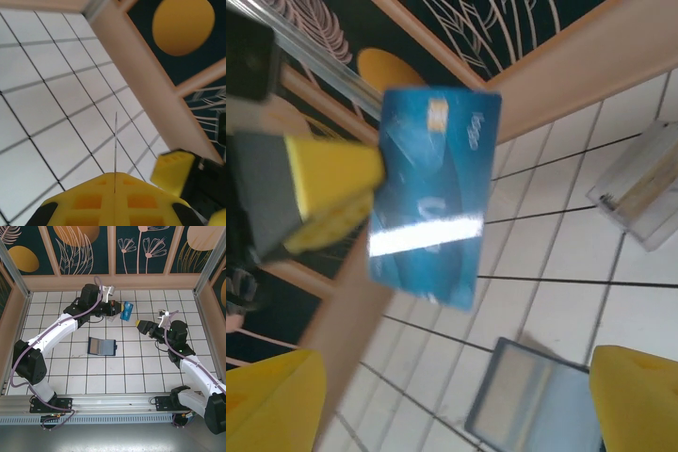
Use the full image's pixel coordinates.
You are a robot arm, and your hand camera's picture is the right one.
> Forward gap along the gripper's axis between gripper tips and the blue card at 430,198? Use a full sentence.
The forward offset of the blue card at 430,198 from the gripper's fingertips along the tool axis is 74 millimeters.
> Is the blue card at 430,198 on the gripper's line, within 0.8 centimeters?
No.
